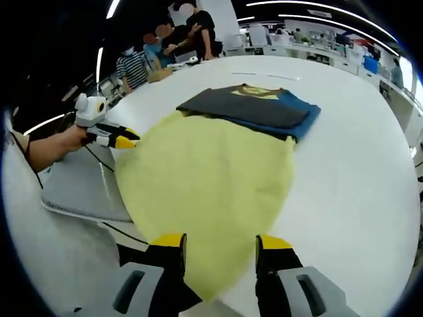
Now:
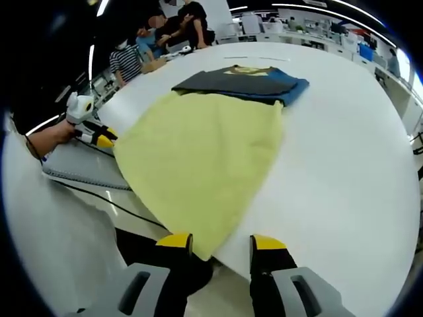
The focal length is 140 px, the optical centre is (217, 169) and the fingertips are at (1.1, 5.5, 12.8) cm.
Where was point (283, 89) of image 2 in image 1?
[295, 120]
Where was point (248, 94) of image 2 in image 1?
[258, 124]
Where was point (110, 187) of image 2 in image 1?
[111, 220]
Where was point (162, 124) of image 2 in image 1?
[165, 151]
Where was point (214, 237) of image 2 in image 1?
[217, 282]
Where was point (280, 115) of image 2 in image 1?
[291, 154]
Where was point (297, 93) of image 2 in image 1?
[308, 124]
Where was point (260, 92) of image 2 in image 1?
[270, 123]
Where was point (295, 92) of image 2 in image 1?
[306, 122]
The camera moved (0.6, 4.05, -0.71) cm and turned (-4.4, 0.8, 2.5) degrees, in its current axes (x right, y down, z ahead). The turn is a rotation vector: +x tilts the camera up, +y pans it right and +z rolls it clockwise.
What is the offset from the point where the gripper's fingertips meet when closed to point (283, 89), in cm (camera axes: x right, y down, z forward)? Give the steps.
In image 1: (295, 120)
Lens distortion: too large to triangulate
Depth by eye ≈ 20.9 cm
Right of the camera ≈ 12.3 cm
Down from the camera ≈ -15.0 cm
From the fingertips = (right, down, depth) − fingertips = (12.3, -15.0, 20.9) − (1.1, 5.5, 12.8) = (11.2, -20.5, 8.1) cm
If I closed now, would that point be between the fingertips? no
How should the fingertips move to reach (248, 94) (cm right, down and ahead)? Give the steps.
In image 1: (258, 124)
Lens distortion: too large to triangulate
Depth by eye ≈ 23.1 cm
Right of the camera ≈ 5.9 cm
Down from the camera ≈ -14.2 cm
From the fingertips = (right, down, depth) − fingertips = (5.9, -14.2, 23.1) − (1.1, 5.5, 12.8) = (4.8, -19.7, 10.3) cm
If I closed now, would that point be between the fingertips? no
